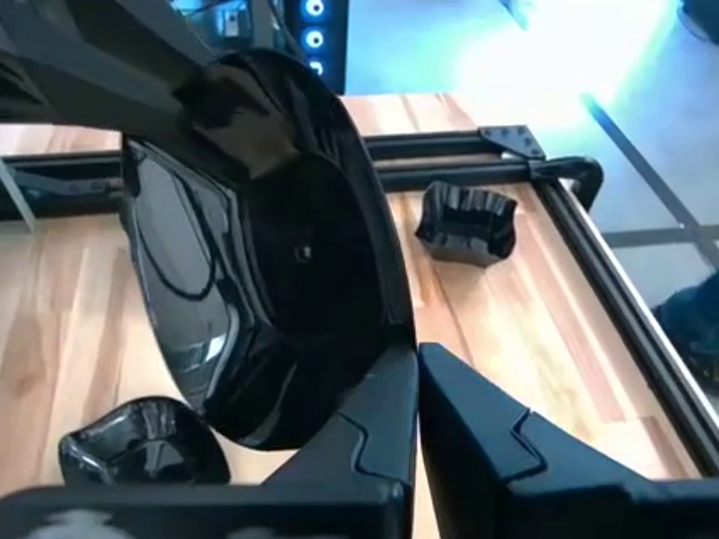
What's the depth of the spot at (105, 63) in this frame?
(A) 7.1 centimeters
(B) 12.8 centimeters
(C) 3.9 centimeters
B

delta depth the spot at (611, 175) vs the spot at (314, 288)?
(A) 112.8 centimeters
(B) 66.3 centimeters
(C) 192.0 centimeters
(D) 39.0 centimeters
C

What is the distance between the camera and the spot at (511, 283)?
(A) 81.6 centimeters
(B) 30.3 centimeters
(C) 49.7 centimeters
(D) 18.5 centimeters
C

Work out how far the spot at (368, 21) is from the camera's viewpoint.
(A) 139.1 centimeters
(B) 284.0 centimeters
B

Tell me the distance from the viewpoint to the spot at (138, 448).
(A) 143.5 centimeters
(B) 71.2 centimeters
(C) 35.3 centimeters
C

